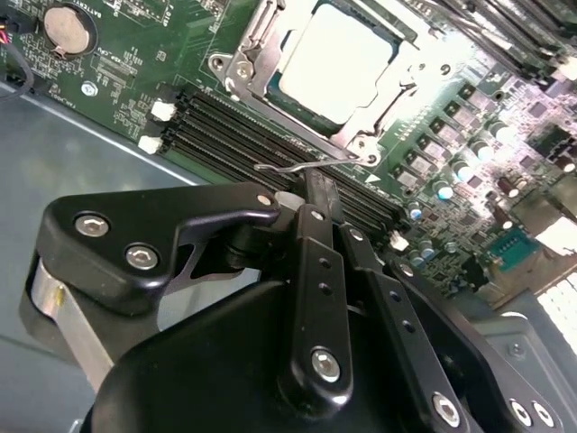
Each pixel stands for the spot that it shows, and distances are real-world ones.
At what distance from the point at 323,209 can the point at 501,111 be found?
120mm

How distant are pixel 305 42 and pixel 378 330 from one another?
0.130 metres

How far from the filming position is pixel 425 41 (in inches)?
6.37

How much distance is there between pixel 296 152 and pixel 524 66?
0.114 metres

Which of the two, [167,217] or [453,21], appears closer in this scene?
[167,217]

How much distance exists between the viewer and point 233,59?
0.550ft

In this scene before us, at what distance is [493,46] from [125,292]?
0.595ft

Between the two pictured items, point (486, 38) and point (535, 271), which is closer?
point (486, 38)

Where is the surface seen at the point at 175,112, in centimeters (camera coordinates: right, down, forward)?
(-5.4, -5.0, 17.4)

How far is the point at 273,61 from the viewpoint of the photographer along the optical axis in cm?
16.5

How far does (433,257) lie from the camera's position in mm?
234

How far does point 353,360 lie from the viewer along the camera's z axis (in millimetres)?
76

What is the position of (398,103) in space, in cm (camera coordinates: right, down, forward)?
(5.5, -5.5, 17.5)

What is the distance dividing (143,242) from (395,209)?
16.5 cm

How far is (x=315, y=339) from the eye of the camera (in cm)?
6.7

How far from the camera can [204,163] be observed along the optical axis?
20.1 cm

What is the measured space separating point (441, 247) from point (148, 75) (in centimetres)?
19.9

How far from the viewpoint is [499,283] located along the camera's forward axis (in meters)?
0.220

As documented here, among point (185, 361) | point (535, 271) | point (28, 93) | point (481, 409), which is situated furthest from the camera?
point (535, 271)

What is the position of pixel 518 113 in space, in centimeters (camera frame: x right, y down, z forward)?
(11.8, -5.2, 18.0)

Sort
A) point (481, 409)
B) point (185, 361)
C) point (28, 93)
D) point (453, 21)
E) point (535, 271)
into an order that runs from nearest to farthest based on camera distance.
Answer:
point (185, 361) → point (481, 409) → point (453, 21) → point (28, 93) → point (535, 271)

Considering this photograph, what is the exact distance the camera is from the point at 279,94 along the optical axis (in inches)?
6.95

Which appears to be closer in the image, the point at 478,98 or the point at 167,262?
the point at 167,262
